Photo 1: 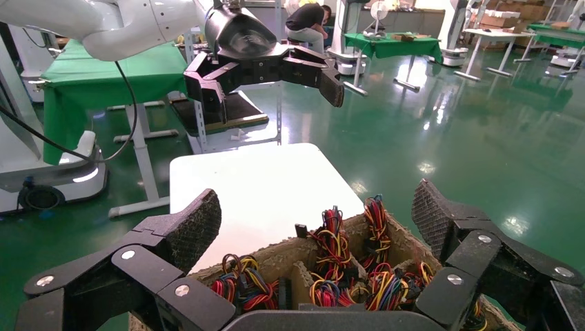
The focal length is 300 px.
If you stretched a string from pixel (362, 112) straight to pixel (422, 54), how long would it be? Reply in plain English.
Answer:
About 0.95 metres, straight-line.
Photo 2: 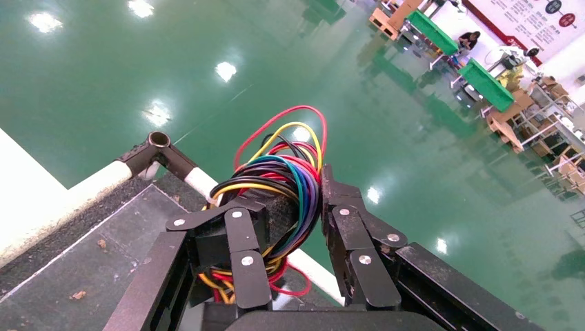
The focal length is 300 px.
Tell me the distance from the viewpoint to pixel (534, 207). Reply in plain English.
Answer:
About 3.76 metres.
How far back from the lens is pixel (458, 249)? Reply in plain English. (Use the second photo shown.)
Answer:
That's 2.47 metres.
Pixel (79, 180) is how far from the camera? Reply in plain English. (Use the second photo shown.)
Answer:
Its depth is about 1.23 metres.
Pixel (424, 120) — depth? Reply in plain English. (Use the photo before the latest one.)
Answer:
The camera is 2.90 metres from pixel (424, 120).
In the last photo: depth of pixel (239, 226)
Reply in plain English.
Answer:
Pixel (239, 226) sits about 0.11 metres away.
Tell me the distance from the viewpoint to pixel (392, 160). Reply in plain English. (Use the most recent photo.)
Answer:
Depth: 2.71 metres.
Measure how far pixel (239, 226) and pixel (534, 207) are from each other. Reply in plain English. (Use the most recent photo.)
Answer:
They're about 4.78 metres apart.
